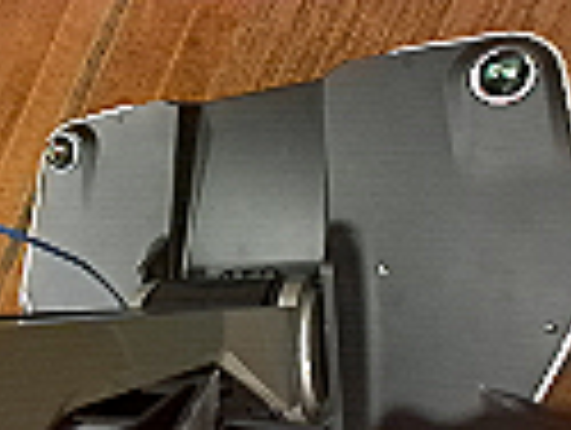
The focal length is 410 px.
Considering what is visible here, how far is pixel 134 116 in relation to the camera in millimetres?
545

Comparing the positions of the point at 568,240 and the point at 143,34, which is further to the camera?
the point at 143,34

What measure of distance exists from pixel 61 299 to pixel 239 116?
32.6cm

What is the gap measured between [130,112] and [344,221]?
33.4 cm

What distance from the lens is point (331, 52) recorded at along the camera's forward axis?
738 millimetres

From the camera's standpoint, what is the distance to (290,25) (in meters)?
0.770

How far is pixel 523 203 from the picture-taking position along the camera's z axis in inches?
14.61

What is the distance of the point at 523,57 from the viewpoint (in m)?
0.381

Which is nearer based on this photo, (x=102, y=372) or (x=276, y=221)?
(x=102, y=372)

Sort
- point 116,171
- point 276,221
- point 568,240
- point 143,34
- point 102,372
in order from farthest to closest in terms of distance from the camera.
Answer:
1. point 143,34
2. point 116,171
3. point 276,221
4. point 568,240
5. point 102,372

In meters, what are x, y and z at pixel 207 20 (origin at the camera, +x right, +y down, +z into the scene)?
(-0.158, -0.395, 0.837)

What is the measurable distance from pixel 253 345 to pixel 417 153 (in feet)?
0.813

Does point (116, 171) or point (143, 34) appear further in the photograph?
point (143, 34)

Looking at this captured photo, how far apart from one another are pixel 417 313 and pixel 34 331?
314mm

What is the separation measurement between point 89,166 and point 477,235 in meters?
0.477

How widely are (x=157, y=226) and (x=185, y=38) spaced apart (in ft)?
1.726

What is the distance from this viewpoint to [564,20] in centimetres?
62.3

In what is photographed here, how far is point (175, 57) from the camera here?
85.7 centimetres

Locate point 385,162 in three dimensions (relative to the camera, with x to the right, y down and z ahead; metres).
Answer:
(0.100, -0.053, 0.414)

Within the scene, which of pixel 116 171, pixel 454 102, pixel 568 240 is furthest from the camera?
pixel 116 171

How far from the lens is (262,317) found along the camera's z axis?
29.3 centimetres

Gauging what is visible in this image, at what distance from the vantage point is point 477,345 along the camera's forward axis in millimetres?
361

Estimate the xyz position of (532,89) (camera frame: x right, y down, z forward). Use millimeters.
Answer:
(227, -116, 382)
